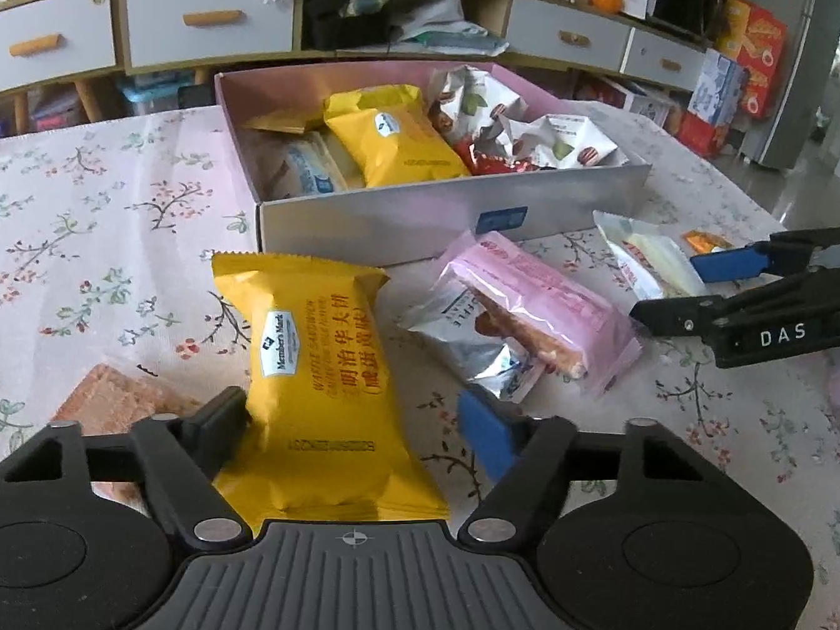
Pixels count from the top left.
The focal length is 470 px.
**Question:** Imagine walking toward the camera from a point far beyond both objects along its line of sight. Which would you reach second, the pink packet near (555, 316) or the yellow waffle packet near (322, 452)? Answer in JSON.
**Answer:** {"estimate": "the yellow waffle packet"}

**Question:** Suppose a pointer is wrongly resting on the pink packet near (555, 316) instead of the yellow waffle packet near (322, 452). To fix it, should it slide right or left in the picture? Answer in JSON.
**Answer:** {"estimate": "left"}

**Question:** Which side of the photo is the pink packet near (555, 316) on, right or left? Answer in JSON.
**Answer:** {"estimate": "right"}

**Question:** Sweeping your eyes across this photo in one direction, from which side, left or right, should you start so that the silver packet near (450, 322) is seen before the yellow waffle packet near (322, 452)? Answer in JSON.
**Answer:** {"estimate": "right"}

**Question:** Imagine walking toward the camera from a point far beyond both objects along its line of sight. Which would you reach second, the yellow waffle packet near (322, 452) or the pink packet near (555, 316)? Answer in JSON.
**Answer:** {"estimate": "the yellow waffle packet"}

